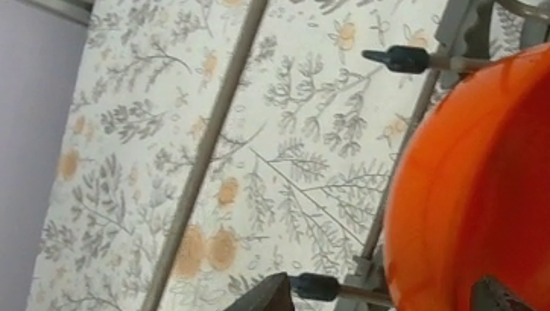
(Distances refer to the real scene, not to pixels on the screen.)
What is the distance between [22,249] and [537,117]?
0.606 metres

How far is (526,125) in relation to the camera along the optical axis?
0.188m

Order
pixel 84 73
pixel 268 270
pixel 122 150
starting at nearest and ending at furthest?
pixel 268 270, pixel 122 150, pixel 84 73

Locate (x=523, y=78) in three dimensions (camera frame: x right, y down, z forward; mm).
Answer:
(58, -18, 147)

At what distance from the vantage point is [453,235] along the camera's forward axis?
0.140 metres

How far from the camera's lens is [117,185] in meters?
0.567

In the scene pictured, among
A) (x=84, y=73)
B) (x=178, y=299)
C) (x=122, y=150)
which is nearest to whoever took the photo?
(x=178, y=299)

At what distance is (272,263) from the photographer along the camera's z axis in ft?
1.308

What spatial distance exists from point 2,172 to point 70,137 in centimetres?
8.4

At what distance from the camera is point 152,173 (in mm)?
529

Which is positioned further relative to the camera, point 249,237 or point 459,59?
point 249,237

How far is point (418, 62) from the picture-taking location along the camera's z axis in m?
0.210

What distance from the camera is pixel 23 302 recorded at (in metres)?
0.686

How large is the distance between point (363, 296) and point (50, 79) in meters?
0.564

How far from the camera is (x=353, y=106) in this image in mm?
379

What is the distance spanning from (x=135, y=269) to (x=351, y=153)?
0.733 ft

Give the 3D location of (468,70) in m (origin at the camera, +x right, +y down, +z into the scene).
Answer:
(0.068, -0.030, 0.225)

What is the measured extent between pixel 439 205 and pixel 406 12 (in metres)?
0.241

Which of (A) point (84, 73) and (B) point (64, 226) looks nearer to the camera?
(B) point (64, 226)

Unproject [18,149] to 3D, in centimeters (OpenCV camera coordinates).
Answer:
(-24.6, -0.4, 69.3)

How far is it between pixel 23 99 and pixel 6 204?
104 mm

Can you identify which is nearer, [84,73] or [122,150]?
[122,150]

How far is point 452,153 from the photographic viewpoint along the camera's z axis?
14.8cm
